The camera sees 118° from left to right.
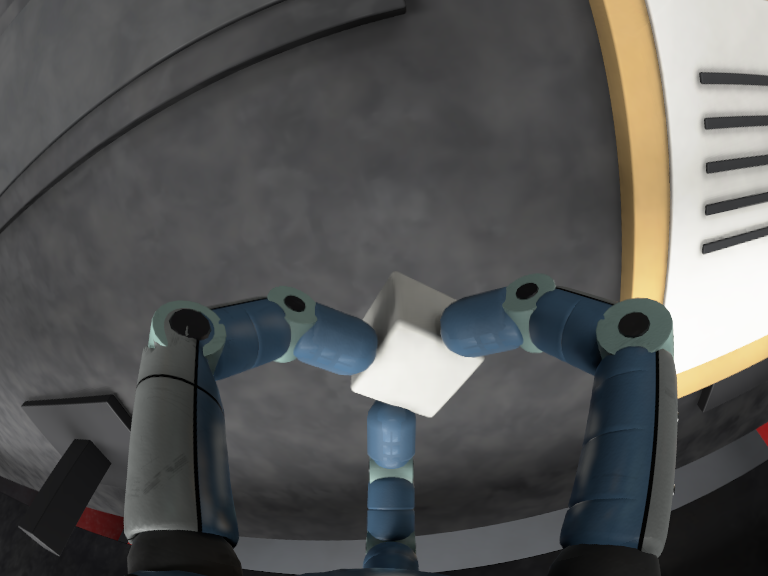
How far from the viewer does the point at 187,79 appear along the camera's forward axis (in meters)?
0.177

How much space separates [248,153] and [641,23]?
26.0 centimetres

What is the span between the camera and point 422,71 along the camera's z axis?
0.189m

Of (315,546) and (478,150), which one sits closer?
(478,150)

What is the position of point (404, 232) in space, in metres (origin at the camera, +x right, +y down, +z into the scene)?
(0.013, -0.036, 0.237)

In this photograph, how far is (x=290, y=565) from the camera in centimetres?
169.4

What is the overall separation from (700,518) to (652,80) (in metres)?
0.509

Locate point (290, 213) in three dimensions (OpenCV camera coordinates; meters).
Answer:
(-0.061, -0.049, 0.234)

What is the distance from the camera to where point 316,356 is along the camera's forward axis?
0.104 m

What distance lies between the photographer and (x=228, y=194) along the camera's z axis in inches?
9.02

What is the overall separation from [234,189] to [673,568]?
1.973ft

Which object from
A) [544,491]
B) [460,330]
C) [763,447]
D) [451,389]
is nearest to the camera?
[460,330]

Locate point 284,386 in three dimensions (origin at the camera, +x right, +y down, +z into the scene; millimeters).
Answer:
(-86, 85, 306)

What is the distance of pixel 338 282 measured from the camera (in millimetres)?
256

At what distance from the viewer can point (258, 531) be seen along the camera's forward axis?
0.465 m

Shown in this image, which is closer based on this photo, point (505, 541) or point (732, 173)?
point (732, 173)

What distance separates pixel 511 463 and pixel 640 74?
0.365m

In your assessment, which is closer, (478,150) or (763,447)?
(478,150)

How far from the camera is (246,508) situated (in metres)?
0.428

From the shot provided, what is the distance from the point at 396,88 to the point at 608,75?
0.134 meters

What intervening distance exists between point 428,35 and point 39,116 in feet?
0.945

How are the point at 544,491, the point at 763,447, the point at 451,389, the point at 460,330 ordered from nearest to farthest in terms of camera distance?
the point at 460,330 → the point at 451,389 → the point at 544,491 → the point at 763,447

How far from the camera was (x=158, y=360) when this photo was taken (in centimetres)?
6.3
